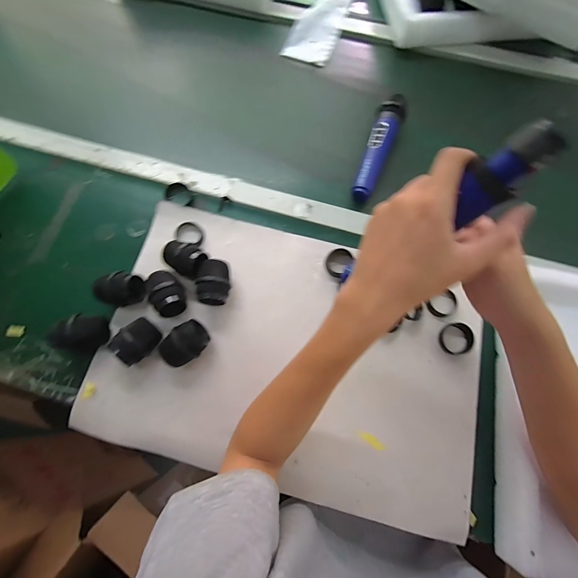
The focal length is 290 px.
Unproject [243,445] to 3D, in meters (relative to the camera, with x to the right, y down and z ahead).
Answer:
(-0.046, 0.157, 0.294)

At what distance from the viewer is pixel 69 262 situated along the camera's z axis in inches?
17.19

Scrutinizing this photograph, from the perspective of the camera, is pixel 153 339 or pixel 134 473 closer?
pixel 153 339

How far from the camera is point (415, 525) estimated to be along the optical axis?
351mm

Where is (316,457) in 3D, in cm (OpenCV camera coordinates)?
(3.5, 21.3, 37.0)

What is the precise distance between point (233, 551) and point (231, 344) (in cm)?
22.6

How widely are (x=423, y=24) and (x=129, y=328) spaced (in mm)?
751

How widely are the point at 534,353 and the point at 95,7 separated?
994 mm

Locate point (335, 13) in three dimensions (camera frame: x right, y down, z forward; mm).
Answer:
(99, -580, 614)

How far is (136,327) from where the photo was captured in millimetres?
379

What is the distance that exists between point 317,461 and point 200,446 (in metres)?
0.149

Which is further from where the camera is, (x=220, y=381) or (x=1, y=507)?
(x=1, y=507)

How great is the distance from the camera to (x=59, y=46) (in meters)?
0.617

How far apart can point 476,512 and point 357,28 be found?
0.867 meters

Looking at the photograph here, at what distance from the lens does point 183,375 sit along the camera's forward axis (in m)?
0.394

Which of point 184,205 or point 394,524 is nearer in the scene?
point 394,524

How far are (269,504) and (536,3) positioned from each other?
0.856 metres

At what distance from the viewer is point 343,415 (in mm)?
383

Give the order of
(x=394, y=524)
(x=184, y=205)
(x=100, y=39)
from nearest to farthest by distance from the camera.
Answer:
(x=394, y=524) → (x=184, y=205) → (x=100, y=39)

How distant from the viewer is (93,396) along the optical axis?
38.2cm

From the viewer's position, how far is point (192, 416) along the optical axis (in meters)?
0.379

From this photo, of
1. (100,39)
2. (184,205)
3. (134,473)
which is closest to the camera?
(184,205)

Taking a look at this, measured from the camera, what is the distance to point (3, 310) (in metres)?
0.413
